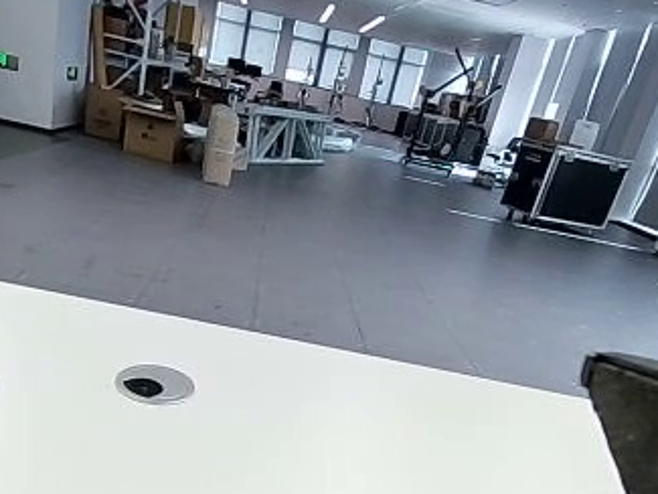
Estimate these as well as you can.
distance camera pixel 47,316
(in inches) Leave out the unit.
19.7
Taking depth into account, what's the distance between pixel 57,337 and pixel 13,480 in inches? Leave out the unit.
7.0
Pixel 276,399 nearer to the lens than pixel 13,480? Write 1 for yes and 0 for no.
0
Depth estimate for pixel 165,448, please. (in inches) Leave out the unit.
14.4
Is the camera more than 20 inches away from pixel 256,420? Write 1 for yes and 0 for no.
0
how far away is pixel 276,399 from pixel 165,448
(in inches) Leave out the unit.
4.4
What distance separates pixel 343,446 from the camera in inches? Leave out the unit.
16.4
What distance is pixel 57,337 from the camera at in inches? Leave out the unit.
18.5
